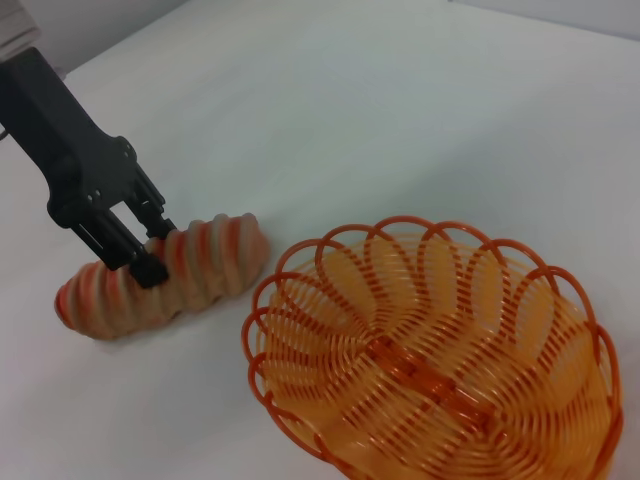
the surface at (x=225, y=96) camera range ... 64.7 cm
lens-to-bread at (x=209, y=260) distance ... 40.2 cm
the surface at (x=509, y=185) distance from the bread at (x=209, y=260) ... 20.8 cm
